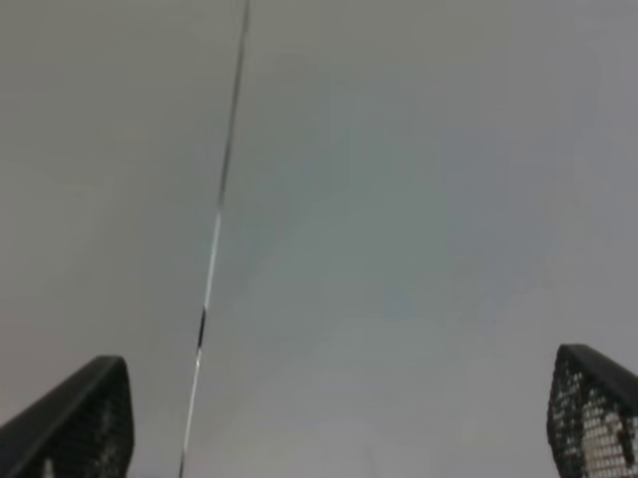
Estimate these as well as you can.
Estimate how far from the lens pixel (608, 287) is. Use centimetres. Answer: 43.3 centimetres or so.
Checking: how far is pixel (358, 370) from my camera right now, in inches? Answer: Approximately 17.2 inches.
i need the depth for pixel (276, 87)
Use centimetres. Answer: The camera is 41.5 centimetres from pixel (276, 87).
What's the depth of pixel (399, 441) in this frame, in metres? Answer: The camera is 0.444 metres from pixel (399, 441).
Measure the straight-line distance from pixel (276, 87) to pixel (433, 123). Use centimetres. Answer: Best guess: 11.1 centimetres.
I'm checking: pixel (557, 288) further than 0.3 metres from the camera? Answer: Yes.
